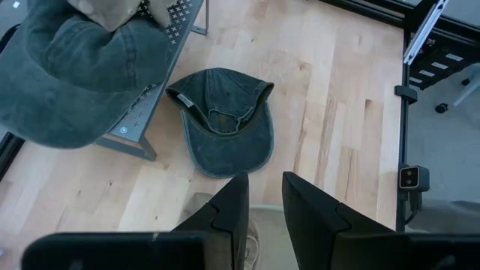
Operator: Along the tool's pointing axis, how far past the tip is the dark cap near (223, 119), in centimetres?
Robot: Along the tool axis, the dark cap near (223, 119) sits beyond the tool tip by 37.2cm.
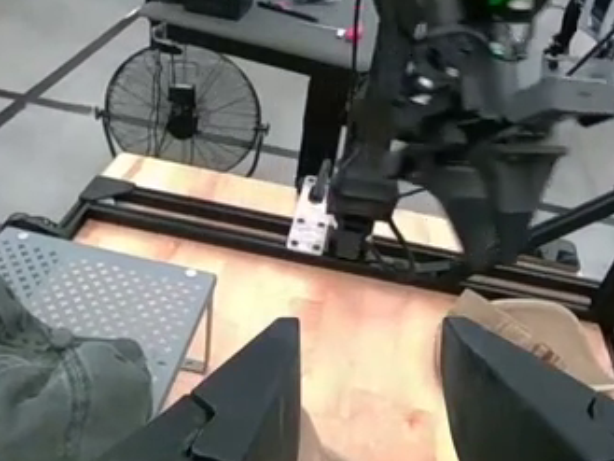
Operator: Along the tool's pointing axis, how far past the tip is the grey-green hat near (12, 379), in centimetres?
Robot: Along the tool axis, the grey-green hat near (12, 379) sits beyond the tool tip by 22.3cm.
